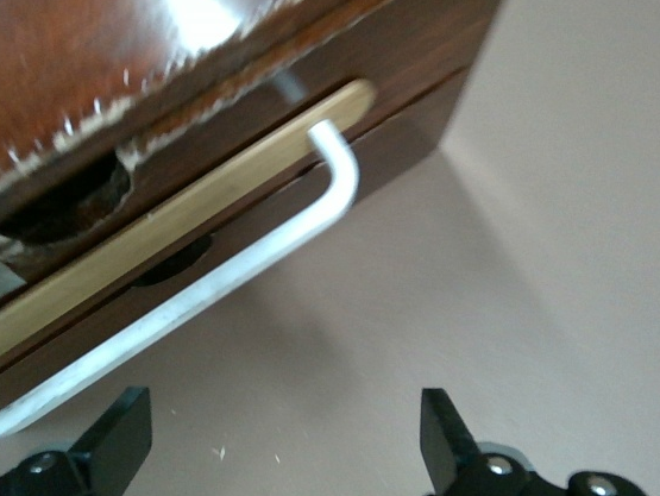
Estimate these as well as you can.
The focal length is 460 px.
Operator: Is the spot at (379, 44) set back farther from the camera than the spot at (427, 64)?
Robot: No.
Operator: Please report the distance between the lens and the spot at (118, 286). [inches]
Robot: 7.6
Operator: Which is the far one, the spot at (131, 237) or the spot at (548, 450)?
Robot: spot at (548, 450)
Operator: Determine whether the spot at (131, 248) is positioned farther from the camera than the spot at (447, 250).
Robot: No.
